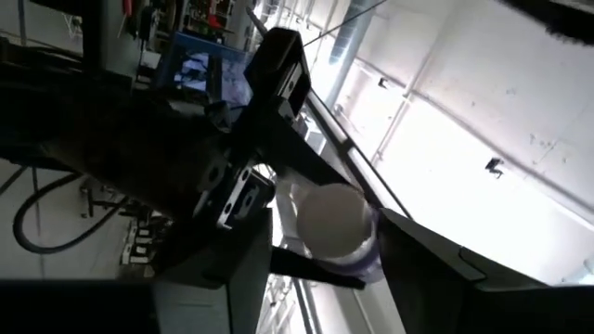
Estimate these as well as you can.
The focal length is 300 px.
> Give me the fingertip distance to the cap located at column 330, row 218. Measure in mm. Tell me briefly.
The cap located at column 330, row 218 lies roughly 3 mm from the fingertips.
